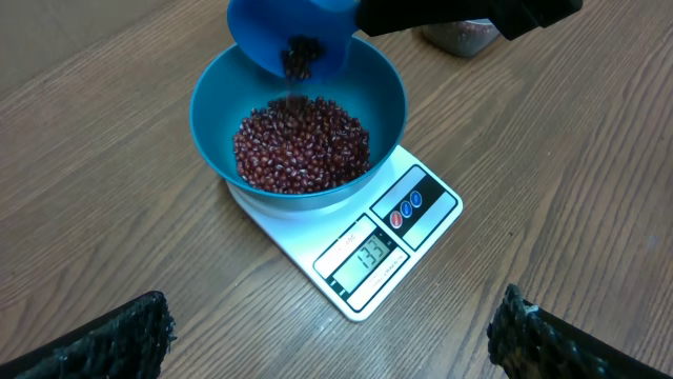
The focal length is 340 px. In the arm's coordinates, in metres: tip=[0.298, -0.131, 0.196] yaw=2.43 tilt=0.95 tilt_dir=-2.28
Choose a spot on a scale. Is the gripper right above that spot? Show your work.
Scale: pixel (355, 242)
Spot straight below the gripper: (337, 351)
Gap right in the image ≈ 0.016 m
Gap up in the image ≈ 0.086 m
Image right, in the arm's axes = (cos(yaw), sin(yaw)) = (cos(2.43), sin(2.43)) = (-0.757, 0.653)
Image up, in the arm's axes = (-sin(yaw), cos(yaw)) = (-0.653, -0.757)
Move = gap right × image right + gap up × image up = 0.016 × (-0.757, 0.653) + 0.086 × (-0.653, -0.757) = (-0.068, -0.055) m
Goal = tip + move = (0.298, -0.131) + (-0.068, -0.055) = (0.230, -0.186) m
Distance to move = √((-0.068)² + (-0.055)²) = 0.087 m
Lined up (within 0.02 m)? 0.087 ≥ 0.02, so no
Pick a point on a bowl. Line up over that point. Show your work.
Bowl: pixel (237, 85)
Spot straight below the gripper: (337, 351)
Gap right in the image ≈ -0.092 m
Gap up in the image ≈ 0.210 m
Image right, in the arm's axes = (cos(yaw), sin(yaw)) = (cos(2.43), sin(2.43)) = (-0.757, 0.653)
Image up, in the arm's axes = (-sin(yaw), cos(yaw)) = (-0.653, -0.757)
Move = gap right × image right + gap up × image up = -0.092 × (-0.757, 0.653) + 0.210 × (-0.653, -0.757) = (-0.067, -0.219) m
Goal = tip + move = (0.298, -0.131) + (-0.067, -0.219) = (0.231, -0.350) m
Distance to move = √((-0.067)² + (-0.219)²) = 0.229 m
Lined up before the move (within 0.02 m)? 0.229 ≥ 0.02, so no
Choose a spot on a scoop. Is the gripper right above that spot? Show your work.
Scoop: pixel (265, 21)
Spot straight below the gripper: (337, 351)
Gap right in the image ≈ -0.051 m
Gap up in the image ≈ 0.200 m
Image right, in the arm's axes = (cos(yaw), sin(yaw)) = (cos(2.43), sin(2.43)) = (-0.757, 0.653)
Image up, in the arm's axes = (-sin(yaw), cos(yaw)) = (-0.653, -0.757)
Move = gap right × image right + gap up × image up = -0.051 × (-0.757, 0.653) + 0.200 × (-0.653, -0.757) = (-0.092, -0.185) m
Goal = tip + move = (0.298, -0.131) + (-0.092, -0.185) = (0.206, -0.316) m
Distance to move = √((-0.092)² + (-0.185)²) = 0.207 m
Lined up (within 0.02 m)? 0.207 ≥ 0.02, so no
